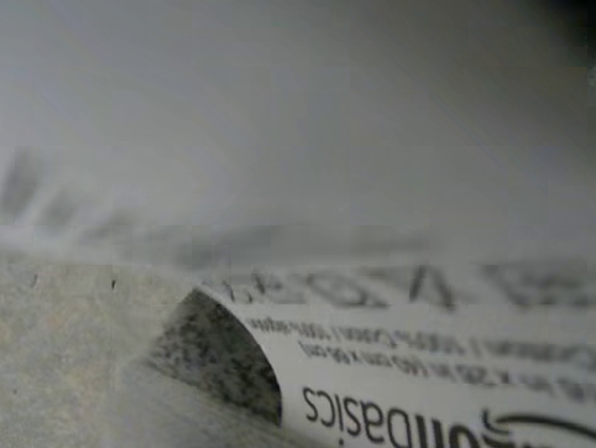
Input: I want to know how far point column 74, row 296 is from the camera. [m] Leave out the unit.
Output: 0.420
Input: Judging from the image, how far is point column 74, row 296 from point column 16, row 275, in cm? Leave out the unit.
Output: 5.1
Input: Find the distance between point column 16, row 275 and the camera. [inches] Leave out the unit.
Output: 15.8
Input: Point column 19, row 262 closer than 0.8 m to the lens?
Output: yes
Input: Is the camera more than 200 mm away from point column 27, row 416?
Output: yes
